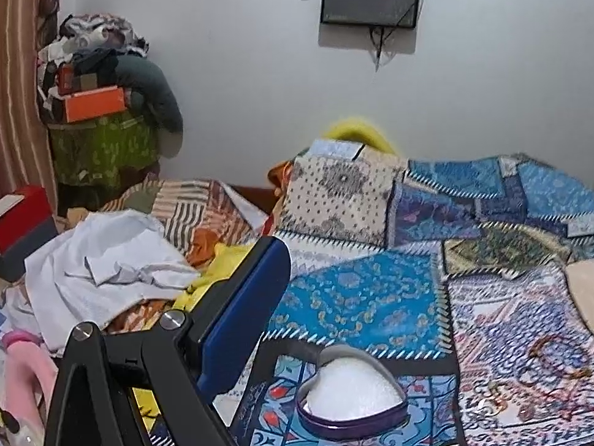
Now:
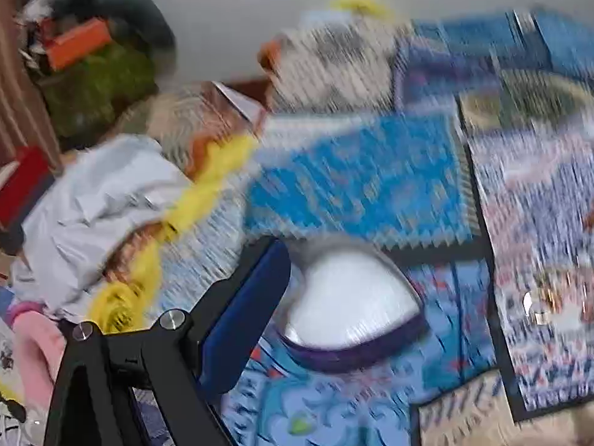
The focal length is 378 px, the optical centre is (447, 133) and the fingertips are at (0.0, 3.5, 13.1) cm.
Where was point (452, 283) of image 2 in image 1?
[428, 388]
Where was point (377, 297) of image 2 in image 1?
[372, 391]
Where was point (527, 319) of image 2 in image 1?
[480, 414]
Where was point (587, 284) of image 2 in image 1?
[526, 392]
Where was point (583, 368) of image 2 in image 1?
[516, 445]
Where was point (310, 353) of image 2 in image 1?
[319, 423]
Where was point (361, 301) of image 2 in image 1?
[360, 393]
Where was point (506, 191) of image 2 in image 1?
[474, 325]
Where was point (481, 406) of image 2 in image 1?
out of view
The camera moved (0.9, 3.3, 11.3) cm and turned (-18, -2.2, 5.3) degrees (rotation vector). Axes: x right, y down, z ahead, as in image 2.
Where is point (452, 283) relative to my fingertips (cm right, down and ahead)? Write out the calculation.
Same point in image 1: (428, 388)
Lens distortion: too large to triangulate
Depth by eye ≈ 27.3 cm
Right of the camera ≈ 0.4 cm
Down from the camera ≈ 11.4 cm
From the fingertips = (right, down, depth) - fingertips = (0.4, 11.4, 27.3) - (0.0, 3.5, 13.1) = (0.4, 7.9, 14.2) cm
Is that point where the fingertips would close? no
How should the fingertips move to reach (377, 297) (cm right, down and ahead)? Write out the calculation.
Same point in image 1: (372, 391)
Lens distortion: too large to triangulate
Depth by eye ≈ 23.6 cm
Right of the camera ≈ -4.8 cm
Down from the camera ≈ 11.1 cm
From the fingertips = (right, down, depth) - fingertips = (-4.8, 11.1, 23.6) - (0.0, 3.5, 13.1) = (-4.8, 7.6, 10.5) cm
Is that point where the fingertips would close? no
